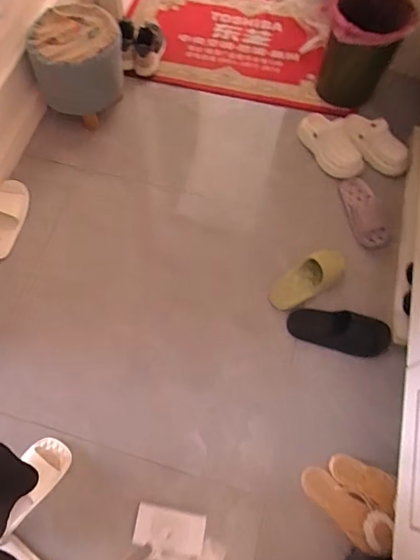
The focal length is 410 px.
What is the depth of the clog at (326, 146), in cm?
135.5
